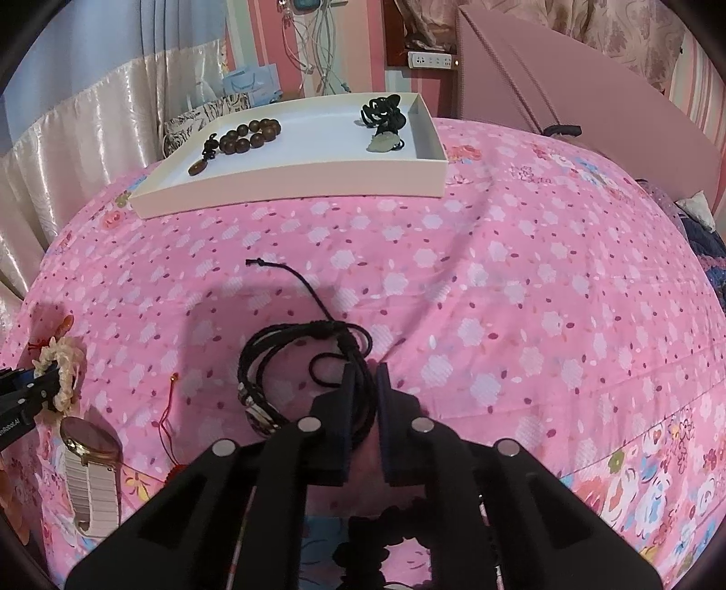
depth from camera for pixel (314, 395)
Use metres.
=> Around 0.12 metres.
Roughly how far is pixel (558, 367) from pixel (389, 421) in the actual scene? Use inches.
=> Around 4 inches.
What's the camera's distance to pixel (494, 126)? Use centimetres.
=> Around 31 centimetres.
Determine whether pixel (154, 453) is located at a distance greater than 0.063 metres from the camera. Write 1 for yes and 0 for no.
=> 1
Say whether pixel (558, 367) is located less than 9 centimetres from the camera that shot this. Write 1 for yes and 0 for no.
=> 0
